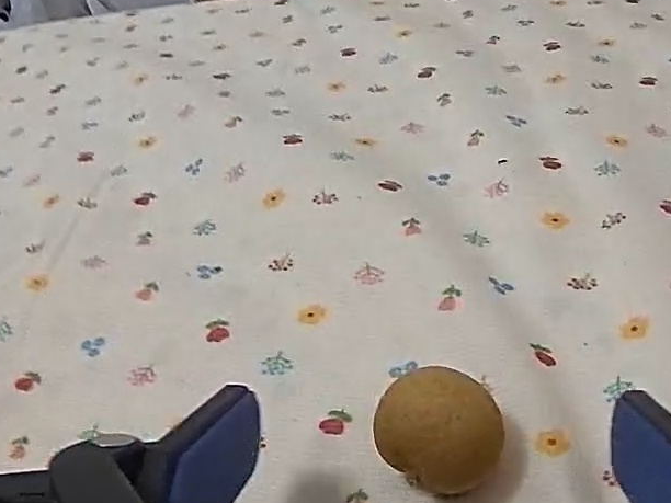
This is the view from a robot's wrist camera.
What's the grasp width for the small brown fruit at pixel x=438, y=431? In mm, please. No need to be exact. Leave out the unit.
28
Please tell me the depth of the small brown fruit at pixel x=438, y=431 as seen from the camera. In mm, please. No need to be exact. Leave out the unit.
160
